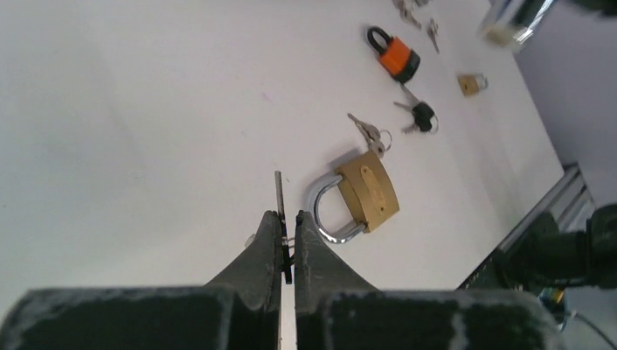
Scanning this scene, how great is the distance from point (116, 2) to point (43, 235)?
17.3 centimetres

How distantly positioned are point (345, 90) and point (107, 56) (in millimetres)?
226

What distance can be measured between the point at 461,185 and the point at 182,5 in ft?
1.23

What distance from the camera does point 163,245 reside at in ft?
0.80

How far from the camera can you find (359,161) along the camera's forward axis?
0.36 m

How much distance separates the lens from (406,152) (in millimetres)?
427

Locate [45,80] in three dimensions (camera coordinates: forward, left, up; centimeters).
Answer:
(22.7, 16.5, 5.9)

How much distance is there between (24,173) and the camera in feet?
0.68

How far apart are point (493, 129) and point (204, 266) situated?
48.9 cm

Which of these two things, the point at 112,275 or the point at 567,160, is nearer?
the point at 112,275

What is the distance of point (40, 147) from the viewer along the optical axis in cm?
21.6

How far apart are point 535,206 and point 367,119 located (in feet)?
1.19

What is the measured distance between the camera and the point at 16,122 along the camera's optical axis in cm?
21.2

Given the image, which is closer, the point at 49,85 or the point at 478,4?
the point at 49,85

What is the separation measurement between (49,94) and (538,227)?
0.61 meters

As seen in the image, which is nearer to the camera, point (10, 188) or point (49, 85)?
point (10, 188)

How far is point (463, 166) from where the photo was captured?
1.617 ft

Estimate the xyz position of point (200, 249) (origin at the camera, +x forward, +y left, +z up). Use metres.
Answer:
(0.259, 0.075, -0.052)

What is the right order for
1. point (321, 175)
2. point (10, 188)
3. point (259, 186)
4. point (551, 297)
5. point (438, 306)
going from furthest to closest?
point (551, 297), point (321, 175), point (259, 186), point (10, 188), point (438, 306)

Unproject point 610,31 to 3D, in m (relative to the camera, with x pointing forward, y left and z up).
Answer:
(0.640, -0.503, 0.240)

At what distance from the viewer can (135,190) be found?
24.3 centimetres

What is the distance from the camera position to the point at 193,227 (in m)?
0.26

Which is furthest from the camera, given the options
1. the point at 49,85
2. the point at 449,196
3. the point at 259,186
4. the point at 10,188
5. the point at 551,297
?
the point at 551,297
